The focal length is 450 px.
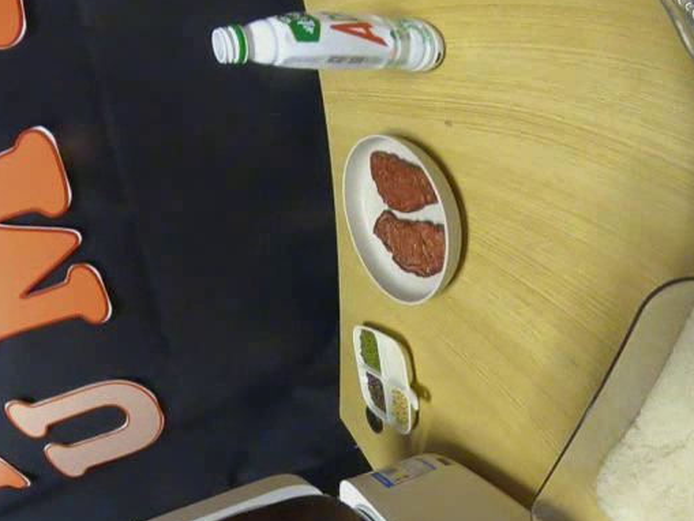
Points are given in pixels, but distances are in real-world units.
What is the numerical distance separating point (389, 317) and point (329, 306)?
0.828ft

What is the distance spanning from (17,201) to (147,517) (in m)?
0.961

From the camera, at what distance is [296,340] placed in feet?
2.846

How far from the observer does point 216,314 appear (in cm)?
75.0

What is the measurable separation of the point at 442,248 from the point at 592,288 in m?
0.182

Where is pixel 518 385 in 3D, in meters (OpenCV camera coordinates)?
(0.179, 0.127, 0.403)

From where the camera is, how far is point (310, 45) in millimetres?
298

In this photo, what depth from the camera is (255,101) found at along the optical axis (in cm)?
63.0

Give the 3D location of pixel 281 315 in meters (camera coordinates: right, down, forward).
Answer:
(-0.124, 0.119, 0.825)

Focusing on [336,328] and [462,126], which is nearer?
[462,126]

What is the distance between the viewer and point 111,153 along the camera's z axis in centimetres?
55.4

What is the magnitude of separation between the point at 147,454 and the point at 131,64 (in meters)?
0.871

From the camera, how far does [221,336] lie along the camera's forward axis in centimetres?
77.5

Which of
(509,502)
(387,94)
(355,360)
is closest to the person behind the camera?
(509,502)

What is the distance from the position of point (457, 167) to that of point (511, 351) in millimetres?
203

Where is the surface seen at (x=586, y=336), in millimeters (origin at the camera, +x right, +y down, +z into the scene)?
(196, 52, 312)

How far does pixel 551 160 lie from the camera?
302mm

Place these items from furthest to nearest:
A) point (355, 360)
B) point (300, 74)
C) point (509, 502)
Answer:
1. point (355, 360)
2. point (300, 74)
3. point (509, 502)

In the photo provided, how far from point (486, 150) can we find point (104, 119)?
0.489m

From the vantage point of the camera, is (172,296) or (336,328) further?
(336,328)

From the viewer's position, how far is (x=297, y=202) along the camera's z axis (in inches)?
29.36

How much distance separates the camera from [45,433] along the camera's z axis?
2.118 ft
